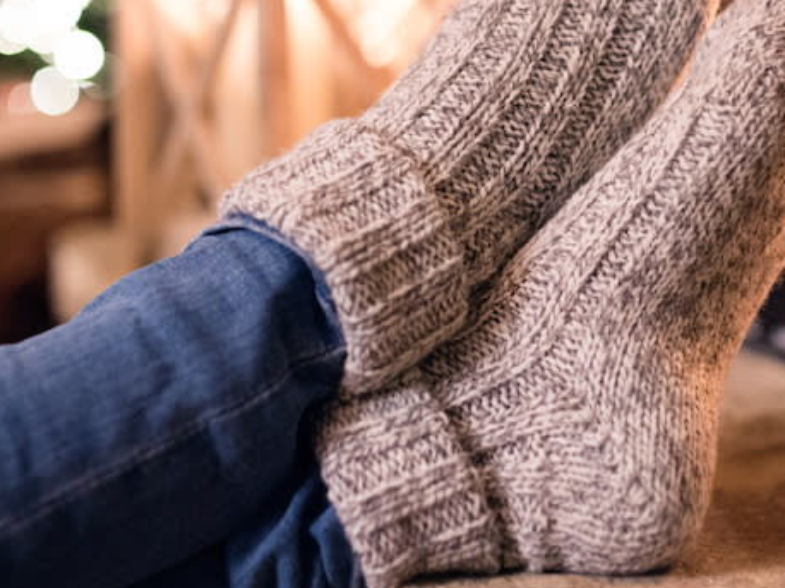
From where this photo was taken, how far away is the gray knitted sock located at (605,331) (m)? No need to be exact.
0.52 m.
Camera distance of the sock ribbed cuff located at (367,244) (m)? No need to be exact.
0.50 m.
